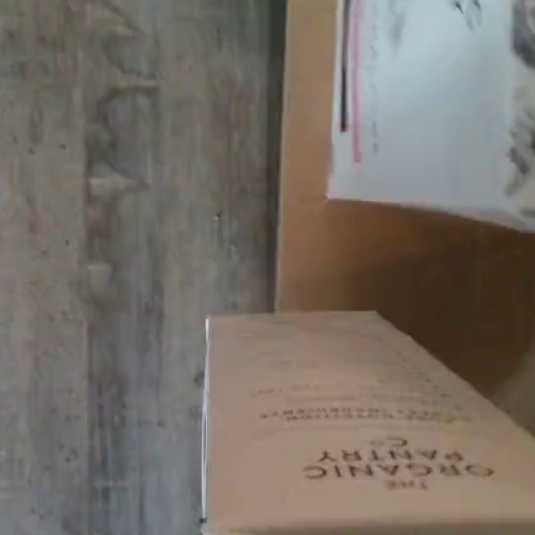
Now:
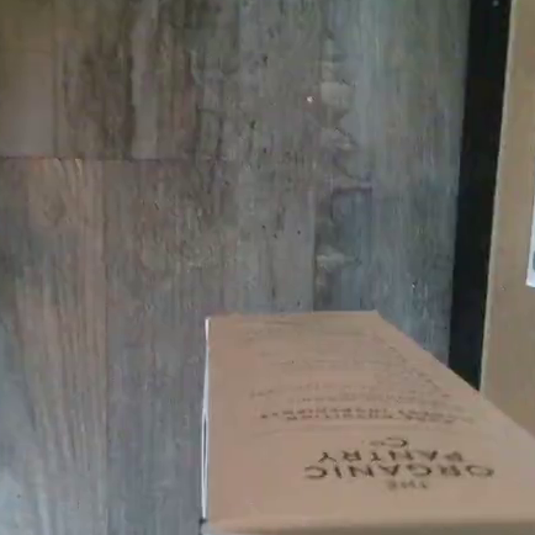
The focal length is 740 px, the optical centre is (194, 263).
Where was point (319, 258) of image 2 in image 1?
[92, 181]
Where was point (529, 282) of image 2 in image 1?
[329, 195]
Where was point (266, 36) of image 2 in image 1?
out of view
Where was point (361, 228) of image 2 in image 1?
[146, 141]
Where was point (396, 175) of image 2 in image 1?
[188, 70]
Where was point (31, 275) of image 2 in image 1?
out of view
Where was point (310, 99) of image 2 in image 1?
out of view
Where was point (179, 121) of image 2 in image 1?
out of view
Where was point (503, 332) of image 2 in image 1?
[299, 264]
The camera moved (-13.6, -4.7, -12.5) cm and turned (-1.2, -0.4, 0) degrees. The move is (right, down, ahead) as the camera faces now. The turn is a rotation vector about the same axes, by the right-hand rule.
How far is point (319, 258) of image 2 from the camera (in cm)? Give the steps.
Same point in image 1: (92, 181)
Lens distortion: small
Corrected for the turn = (92, 181) rotated by (1.2, 0.4, 0) degrees = (97, 165)
Parallax in x = 97 - 319 = -222 px
Pixels from centre = 97 - 194 = -97 px
Depth = (focal length * move right - pixels from centre * move ahead) / parallax = (740 * (-13.6) - (-97) * (-12.5)) / (-222) = (-10064 - 1212.5) / (-222) = -11276.5 / (-222) = 50.8 cm
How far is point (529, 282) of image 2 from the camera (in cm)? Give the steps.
Same point in image 1: (329, 195)
Lens distortion: small
Corrected for the turn = (329, 195) rotated by (1.2, 0.4, 0) degrees = (335, 179)
Parallax in x = 335 - 529 = -194 px
Pixels from centre = 335 - 194 = 141 px
Depth = (focal length * move right - pixels from centre * move ahead) / parallax = (740 * (-13.6) - 141 * (-12.5)) / (-194) = (-10064 - (-1762.5)) / (-194) = -8301.5 / (-194) = 42.8 cm
